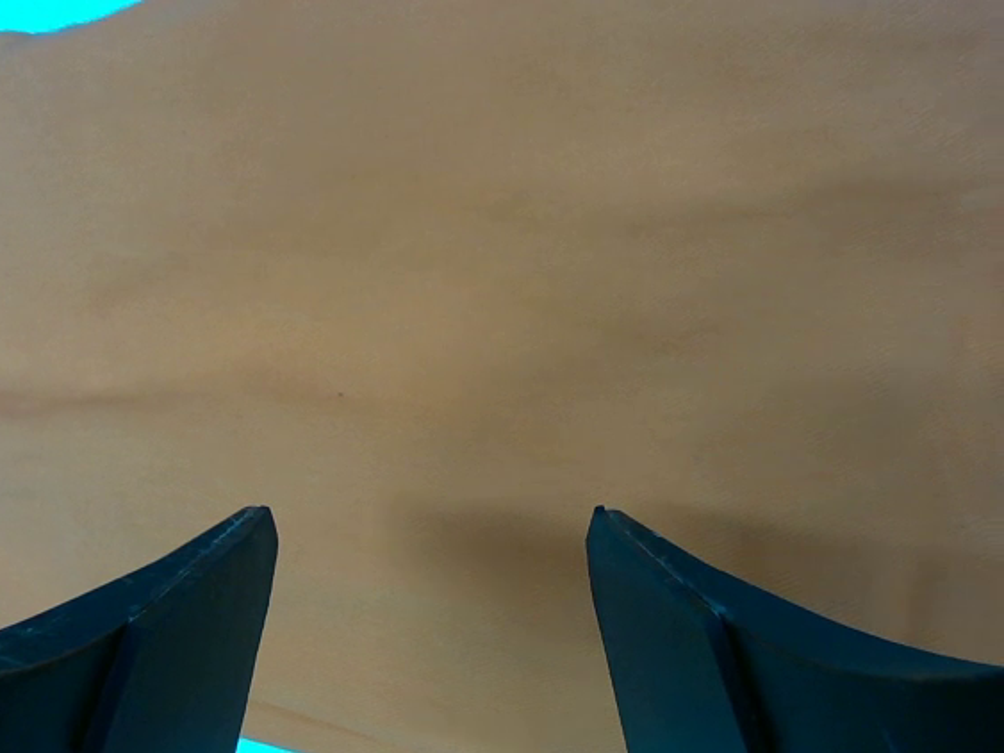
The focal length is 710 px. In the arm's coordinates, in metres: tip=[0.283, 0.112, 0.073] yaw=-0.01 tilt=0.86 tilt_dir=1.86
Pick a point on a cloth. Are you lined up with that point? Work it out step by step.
Cloth: at (434, 268)
Where the gripper would land if lowered vertically: (495, 488)
Error right in the image ≈ -0.019 m
Error up in the image ≈ 0.064 m
Image right, in the arm's axes = (cos(yaw), sin(yaw)) = (cos(-0.01), sin(-0.01)) = (1.000, -0.010)
Image up, in the arm's axes = (-sin(yaw), cos(yaw)) = (0.010, 1.000)
Move = error right × image right + error up × image up = -0.019 × (1.000, -0.010) + 0.064 × (0.010, 1.000) = (-0.018, 0.064) m
Target = tip + move = (0.283, 0.112) + (-0.018, 0.064) = (0.265, 0.176) m
Length of the move = √((-0.018)² + 0.064²) = 0.066 m
Lined up (within 0.02 m)? 0.066 ≥ 0.02, so no
